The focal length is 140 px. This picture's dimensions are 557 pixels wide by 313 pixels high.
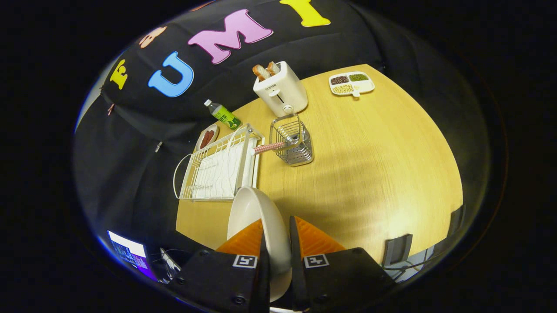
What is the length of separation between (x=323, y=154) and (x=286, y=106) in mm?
212

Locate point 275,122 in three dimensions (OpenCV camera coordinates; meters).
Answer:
(-0.018, -0.112, 0.336)

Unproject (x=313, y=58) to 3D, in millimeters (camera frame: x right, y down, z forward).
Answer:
(157, -594, 511)

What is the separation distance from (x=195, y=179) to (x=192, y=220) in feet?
0.734

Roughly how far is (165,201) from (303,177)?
3.399 ft

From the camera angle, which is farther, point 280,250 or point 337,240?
point 337,240

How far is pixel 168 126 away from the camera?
2.543ft

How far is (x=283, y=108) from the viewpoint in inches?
16.57

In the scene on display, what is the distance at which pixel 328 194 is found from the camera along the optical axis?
0.287 meters

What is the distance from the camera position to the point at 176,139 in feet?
3.020

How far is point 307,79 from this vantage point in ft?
1.821

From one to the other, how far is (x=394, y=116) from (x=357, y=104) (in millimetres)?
121

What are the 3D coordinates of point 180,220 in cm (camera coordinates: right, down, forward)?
(-54.5, 35.4, 55.5)

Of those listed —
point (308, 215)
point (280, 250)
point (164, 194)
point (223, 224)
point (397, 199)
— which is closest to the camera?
point (280, 250)

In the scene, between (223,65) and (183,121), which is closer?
(223,65)

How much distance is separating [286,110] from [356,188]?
329 millimetres

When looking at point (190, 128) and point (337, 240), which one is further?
point (190, 128)

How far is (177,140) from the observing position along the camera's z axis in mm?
934

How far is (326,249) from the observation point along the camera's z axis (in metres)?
0.076

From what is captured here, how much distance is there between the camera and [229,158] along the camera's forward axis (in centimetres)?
51.6

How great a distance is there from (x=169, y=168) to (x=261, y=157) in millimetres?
906

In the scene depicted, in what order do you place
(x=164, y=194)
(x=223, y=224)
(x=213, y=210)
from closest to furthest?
(x=223, y=224)
(x=213, y=210)
(x=164, y=194)

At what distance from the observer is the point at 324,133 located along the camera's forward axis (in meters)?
0.370
